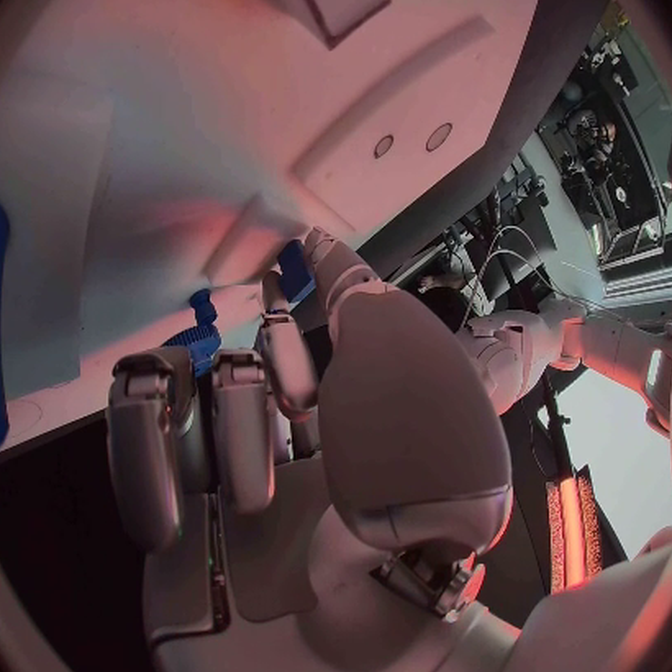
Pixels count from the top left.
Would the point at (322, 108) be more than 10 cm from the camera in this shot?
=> nope
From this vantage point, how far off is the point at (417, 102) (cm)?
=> approximately 7.8 cm
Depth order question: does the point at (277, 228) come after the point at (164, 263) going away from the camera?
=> yep
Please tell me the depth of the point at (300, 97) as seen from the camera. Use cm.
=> approximately 5.9 cm
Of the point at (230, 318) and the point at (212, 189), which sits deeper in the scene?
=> the point at (230, 318)
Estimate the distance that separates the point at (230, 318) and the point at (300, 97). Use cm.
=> approximately 16.1 cm
